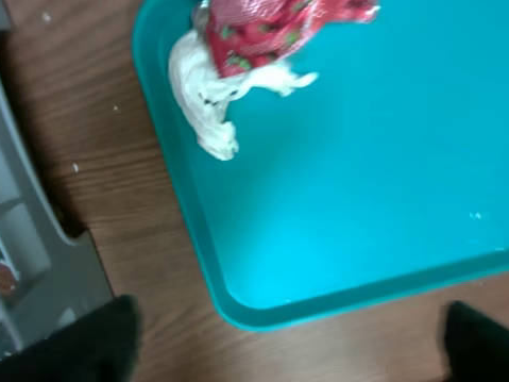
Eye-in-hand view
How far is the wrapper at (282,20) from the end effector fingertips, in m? 0.197 meters
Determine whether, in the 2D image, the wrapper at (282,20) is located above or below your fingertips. above
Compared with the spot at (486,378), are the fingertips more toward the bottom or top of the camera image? top
